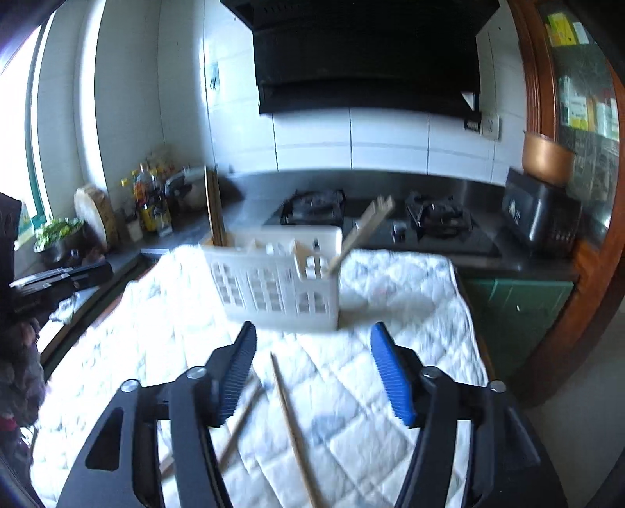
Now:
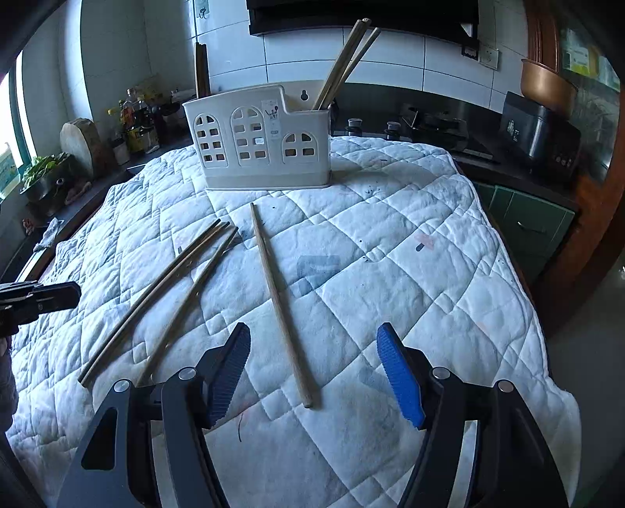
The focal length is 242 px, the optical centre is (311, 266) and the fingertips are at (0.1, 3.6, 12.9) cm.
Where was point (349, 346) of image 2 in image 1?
[348, 484]
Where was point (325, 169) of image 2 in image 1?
[335, 315]
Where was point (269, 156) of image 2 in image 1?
[284, 309]
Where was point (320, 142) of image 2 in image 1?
[330, 300]
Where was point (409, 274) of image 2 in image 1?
[398, 428]
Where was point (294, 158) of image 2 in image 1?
[307, 313]
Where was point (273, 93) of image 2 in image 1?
[287, 259]
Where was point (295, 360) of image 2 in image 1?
[311, 492]
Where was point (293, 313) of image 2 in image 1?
[309, 460]
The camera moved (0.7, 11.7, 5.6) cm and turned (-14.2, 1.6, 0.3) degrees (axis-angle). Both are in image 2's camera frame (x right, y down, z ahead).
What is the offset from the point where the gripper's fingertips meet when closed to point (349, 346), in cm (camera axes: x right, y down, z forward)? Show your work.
In image 1: (348, 484)
Lens distortion: too large to triangulate
Estimated depth ≈ 16.1 cm
Right of the camera ≈ 2.7 cm
Down from the camera ≈ 5.6 cm
From the fingertips = (right, down, depth) − fingertips = (2.7, 5.6, 16.1) − (0.1, 3.6, 12.9) = (2.6, 2.0, 3.2) cm
Between the fingers? no
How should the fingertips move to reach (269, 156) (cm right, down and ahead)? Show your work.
In image 1: (284, 309)
Lens distortion: too large to triangulate
Estimated depth ≈ 28.2 cm
Right of the camera ≈ -5.4 cm
Down from the camera ≈ -14.1 cm
From the fingertips = (right, down, depth) − fingertips = (-5.4, -14.1, 28.2) − (0.1, 3.6, 12.9) = (-5.5, -17.7, 15.3) cm
Between the fingers? no
